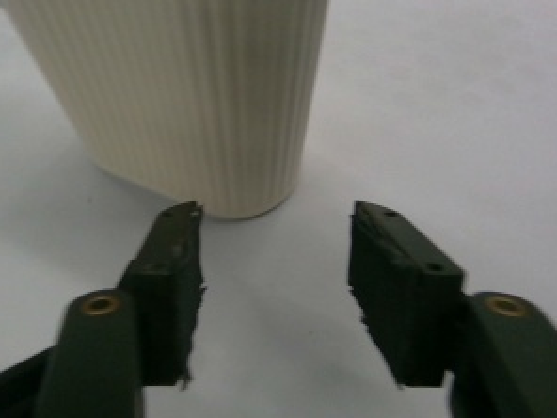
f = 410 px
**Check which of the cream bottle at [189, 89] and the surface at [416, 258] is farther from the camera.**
cream bottle at [189, 89]

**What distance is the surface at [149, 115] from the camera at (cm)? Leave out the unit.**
12.5

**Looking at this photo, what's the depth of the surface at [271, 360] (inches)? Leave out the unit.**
5.4

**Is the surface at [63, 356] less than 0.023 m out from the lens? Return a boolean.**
False

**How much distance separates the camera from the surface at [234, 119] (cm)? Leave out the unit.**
11.7

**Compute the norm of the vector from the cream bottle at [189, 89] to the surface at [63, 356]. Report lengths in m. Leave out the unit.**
0.077

